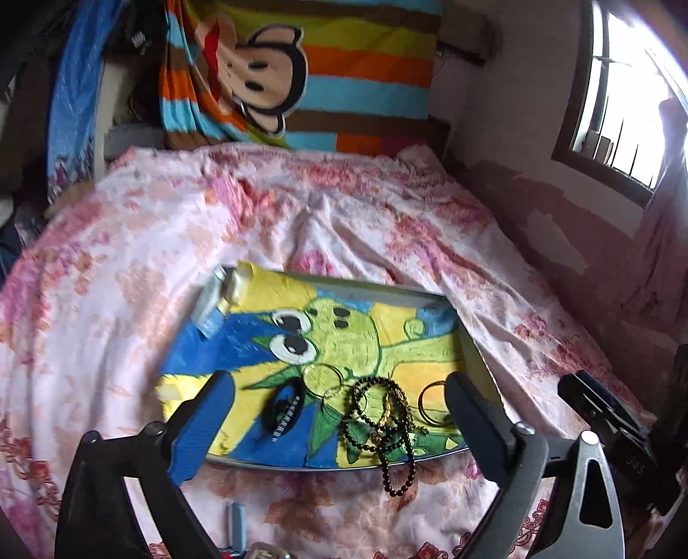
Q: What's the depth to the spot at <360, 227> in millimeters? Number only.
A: 622
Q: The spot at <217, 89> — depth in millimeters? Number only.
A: 861
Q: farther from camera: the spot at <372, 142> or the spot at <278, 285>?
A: spot at <372, 142>
